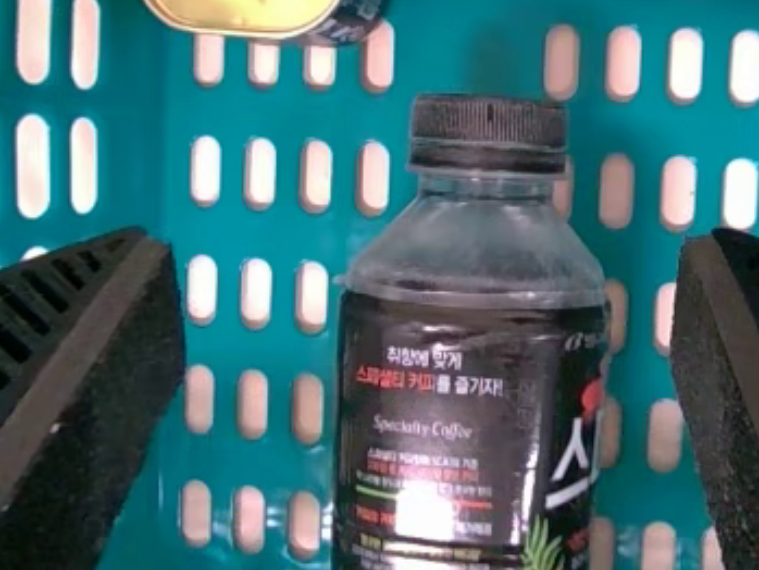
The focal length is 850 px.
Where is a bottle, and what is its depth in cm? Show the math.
Location: (473, 307)
Opposite edges: (337, 401), (600, 407)
Size in pixels = √((600 - 337)² + (407 - 401)²) = 263 px
Real size ≈ 6.1 cm
Depth = focal length · real size / size in pixels = 850 · 6.1 / 263 = 19.7 cm
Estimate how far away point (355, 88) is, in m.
0.257
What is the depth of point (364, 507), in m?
0.194
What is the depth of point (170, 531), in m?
0.267
